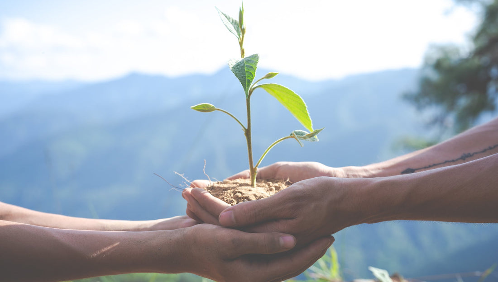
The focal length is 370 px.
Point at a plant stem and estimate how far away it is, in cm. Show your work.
Position in the image: (250, 144)
Opposite edges: (249, 91), (252, 186)
Apparent size = √((252 - 249)² + (186 - 91)²) = 95 px
Actual size ≈ 10.2 cm
Distance = focal length · actual size / apparent size = 370 · 10.2 / 95 = 39.7 cm
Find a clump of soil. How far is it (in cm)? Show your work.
Position in the image: (245, 189)
Opposite edges: (208, 191), (290, 183)
Apparent size = √((290 - 208)² + (191 - 183)²) = 82 px
Actual size ≈ 8.4 cm
Distance = focal length · actual size / apparent size = 370 · 8.4 / 82 = 37.9 cm
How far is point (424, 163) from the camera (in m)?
0.471
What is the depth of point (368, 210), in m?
0.329
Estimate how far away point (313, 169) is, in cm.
44.1
